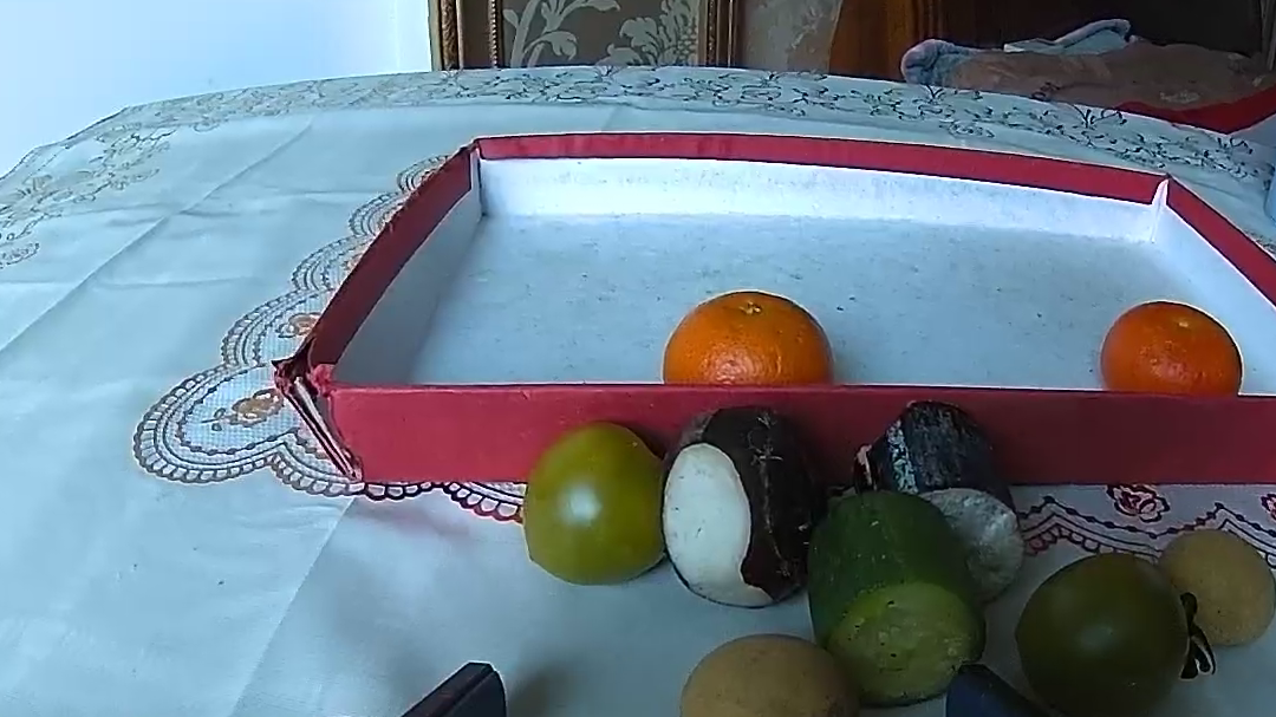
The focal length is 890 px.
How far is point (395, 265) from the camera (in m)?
0.27
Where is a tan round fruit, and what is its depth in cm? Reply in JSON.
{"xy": [772, 712], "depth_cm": 14.5}
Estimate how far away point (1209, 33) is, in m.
1.87
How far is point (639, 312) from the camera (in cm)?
29.5
